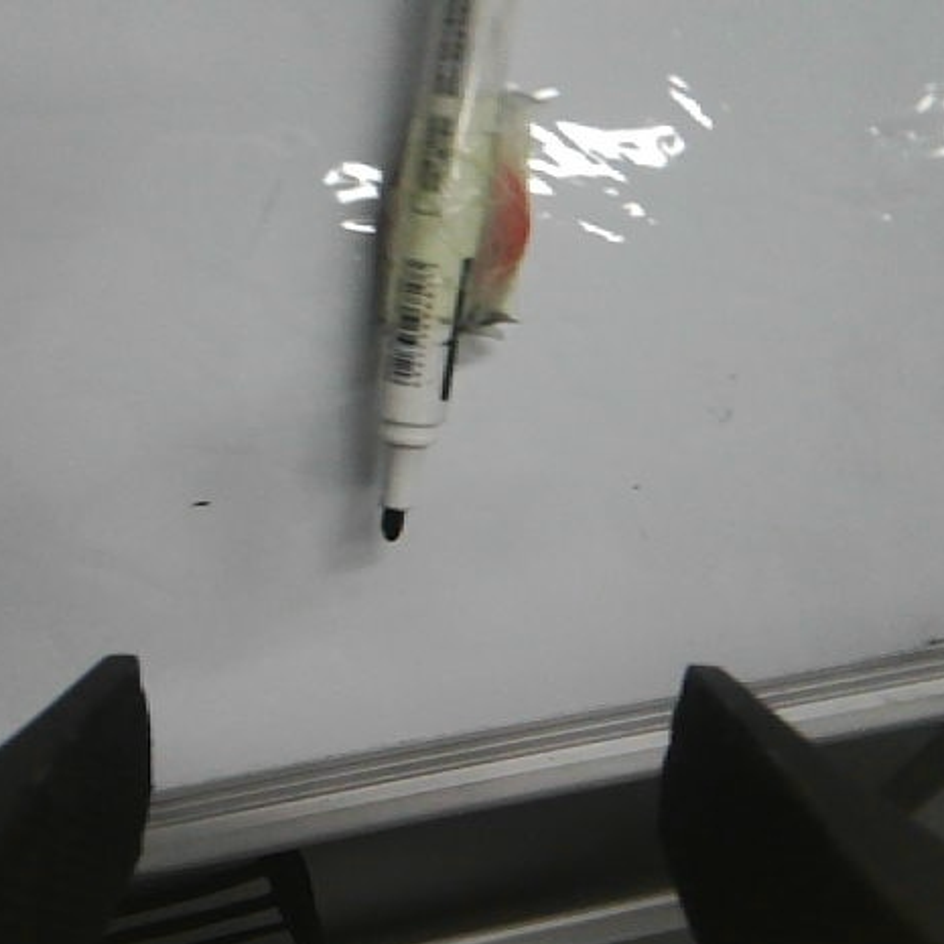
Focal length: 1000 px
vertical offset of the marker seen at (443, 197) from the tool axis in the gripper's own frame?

up: 5.0 centimetres

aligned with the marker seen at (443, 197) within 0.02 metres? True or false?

false

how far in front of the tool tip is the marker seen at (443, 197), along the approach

8.7 centimetres

